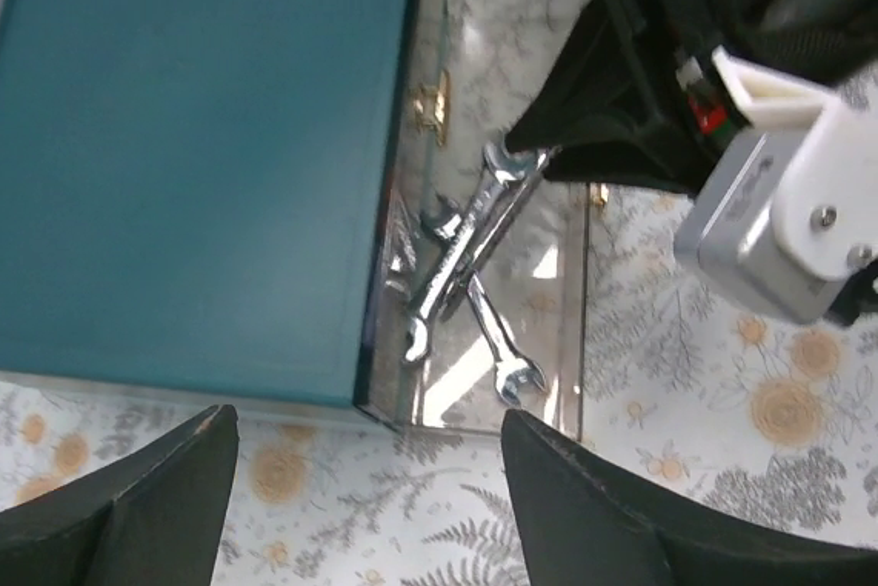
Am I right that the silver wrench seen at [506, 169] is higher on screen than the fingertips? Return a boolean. True
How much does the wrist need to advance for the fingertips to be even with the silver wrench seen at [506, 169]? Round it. 0.29 meters
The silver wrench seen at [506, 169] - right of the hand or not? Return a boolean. True
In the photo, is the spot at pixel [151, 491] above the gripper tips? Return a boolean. False
